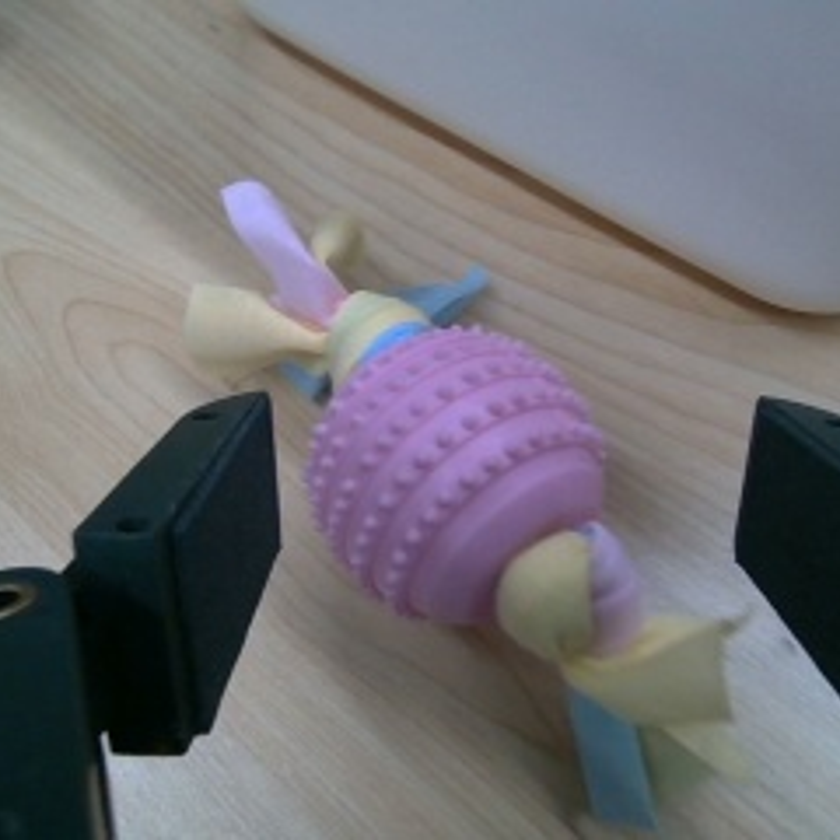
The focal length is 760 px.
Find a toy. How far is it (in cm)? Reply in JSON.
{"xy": [456, 453], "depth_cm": 12.3}
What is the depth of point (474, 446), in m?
0.123
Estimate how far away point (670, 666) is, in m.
0.118
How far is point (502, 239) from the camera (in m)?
0.215
